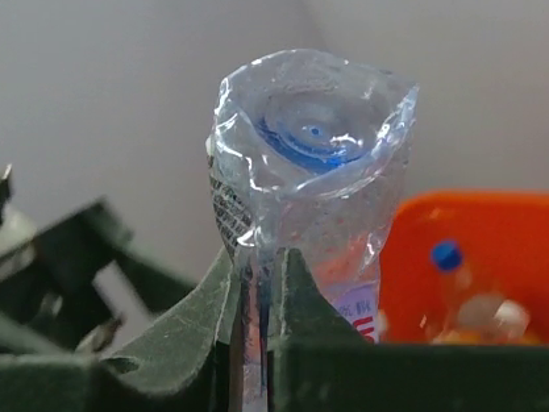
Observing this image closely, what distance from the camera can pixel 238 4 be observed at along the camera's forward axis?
917mm

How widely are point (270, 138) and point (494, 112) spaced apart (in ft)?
2.287

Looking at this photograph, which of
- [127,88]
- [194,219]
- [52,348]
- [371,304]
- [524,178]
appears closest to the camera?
[371,304]

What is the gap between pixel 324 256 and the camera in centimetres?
14.4

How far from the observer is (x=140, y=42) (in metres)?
0.861

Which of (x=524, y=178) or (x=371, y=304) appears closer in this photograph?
(x=371, y=304)

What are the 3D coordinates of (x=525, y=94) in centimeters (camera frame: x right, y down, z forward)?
(31.5, -14.0, 70.0)

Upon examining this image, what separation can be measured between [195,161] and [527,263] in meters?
0.527

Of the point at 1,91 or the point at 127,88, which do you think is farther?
the point at 127,88

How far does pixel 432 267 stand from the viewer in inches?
26.80

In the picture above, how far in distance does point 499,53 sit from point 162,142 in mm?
504

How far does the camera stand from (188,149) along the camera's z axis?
0.912 meters

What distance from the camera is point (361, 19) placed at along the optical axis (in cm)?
89.9

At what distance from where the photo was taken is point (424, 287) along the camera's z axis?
2.227 ft

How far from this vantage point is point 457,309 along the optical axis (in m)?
0.603

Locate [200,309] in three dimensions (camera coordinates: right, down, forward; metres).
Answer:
(-0.012, 0.018, 0.098)

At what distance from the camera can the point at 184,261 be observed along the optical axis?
0.929 m

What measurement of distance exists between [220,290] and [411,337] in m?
0.592

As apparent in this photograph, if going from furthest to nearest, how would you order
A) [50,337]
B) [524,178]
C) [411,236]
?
[524,178]
[411,236]
[50,337]

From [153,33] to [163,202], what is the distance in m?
0.260

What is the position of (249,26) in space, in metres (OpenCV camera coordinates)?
(-0.041, -0.294, 0.929)

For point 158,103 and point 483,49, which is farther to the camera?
point 158,103

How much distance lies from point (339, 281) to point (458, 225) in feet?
1.757
